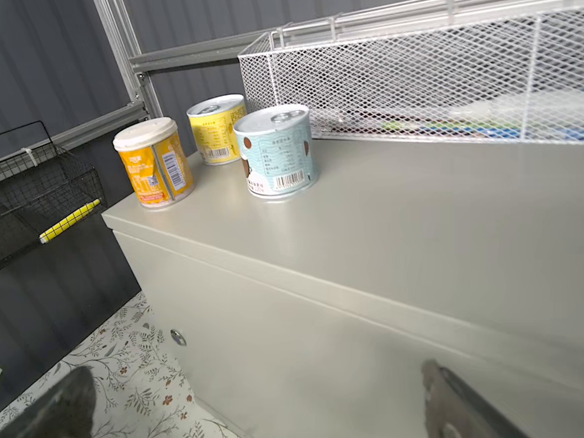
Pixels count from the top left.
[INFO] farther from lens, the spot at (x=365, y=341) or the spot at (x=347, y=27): The spot at (x=347, y=27)
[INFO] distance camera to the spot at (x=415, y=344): 0.21 m
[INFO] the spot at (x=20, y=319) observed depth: 0.65 m
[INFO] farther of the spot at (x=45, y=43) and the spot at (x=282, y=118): The spot at (x=45, y=43)
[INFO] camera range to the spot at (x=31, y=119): 0.59 m
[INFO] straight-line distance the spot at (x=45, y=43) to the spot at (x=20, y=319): 0.52 m
